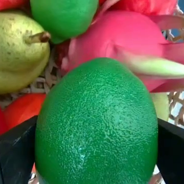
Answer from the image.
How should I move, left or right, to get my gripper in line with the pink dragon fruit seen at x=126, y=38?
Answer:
Looks like right.
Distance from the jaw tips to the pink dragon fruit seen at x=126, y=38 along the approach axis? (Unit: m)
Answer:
About 0.027 meters, forward only.
